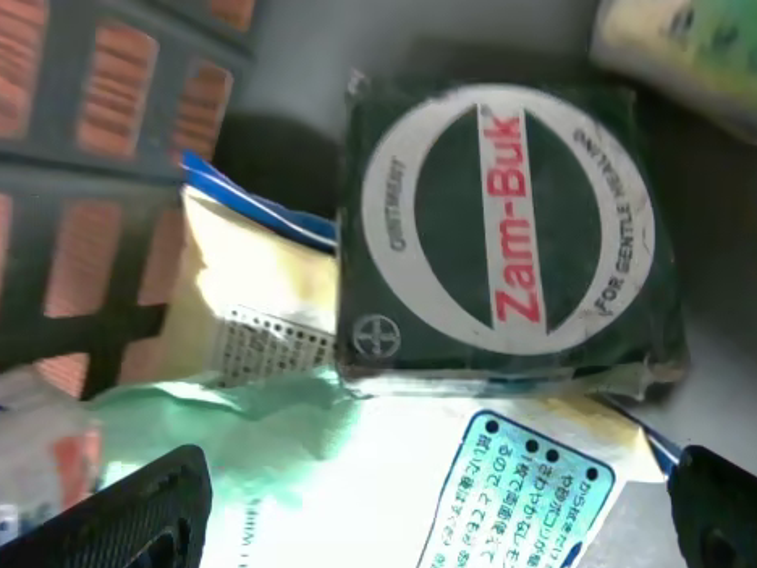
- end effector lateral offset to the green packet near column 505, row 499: right: 1.7 centimeters
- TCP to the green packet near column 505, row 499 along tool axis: 1.5 centimeters
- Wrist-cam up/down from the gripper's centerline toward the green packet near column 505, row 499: down
